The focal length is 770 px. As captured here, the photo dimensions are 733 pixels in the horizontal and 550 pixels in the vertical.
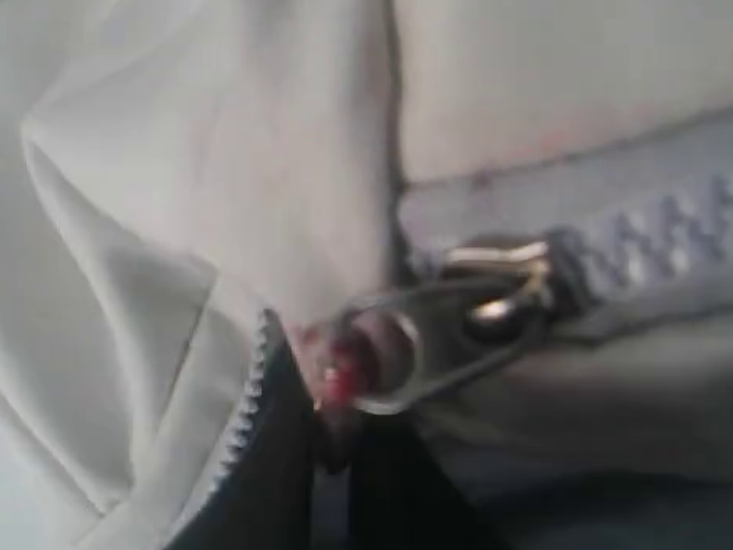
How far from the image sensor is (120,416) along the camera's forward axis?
0.17 meters

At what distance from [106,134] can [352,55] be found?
0.177ft

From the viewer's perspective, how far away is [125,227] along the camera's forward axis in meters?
0.16

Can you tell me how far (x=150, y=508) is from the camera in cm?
17.5

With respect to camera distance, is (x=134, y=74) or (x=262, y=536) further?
(x=134, y=74)

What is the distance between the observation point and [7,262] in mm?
168

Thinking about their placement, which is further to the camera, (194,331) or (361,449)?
(194,331)

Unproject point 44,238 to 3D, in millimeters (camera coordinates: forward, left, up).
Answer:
(169, 71, 8)

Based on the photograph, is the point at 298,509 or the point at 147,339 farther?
the point at 147,339

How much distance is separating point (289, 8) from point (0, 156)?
7.3 cm

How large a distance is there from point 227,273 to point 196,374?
0.03 metres

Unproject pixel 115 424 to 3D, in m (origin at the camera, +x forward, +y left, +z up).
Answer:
(0.173, 0.056, -0.033)

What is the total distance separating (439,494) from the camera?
0.292ft

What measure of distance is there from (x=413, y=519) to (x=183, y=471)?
0.10 metres

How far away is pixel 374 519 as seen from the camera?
84mm

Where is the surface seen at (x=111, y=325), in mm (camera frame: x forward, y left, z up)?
(168, 56, -11)

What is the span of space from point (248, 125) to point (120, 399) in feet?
0.23

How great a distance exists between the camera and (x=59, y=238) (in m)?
0.17

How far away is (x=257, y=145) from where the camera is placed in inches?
5.92

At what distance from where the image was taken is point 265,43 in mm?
145

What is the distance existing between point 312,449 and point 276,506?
0.01 meters
